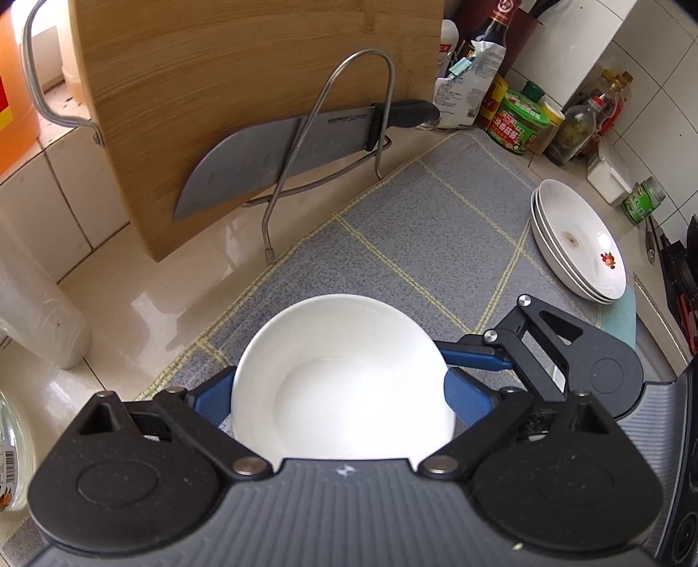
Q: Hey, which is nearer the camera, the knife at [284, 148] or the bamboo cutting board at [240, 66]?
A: bamboo cutting board
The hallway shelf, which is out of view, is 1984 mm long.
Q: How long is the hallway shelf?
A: 1984 mm
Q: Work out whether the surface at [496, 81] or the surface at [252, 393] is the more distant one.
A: surface at [496, 81]
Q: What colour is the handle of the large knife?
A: Black
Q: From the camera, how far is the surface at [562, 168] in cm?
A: 52.3
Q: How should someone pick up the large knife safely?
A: By the handle, keeping clear of the blade
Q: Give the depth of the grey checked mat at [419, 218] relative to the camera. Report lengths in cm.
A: 31.3
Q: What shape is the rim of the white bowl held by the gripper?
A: Round
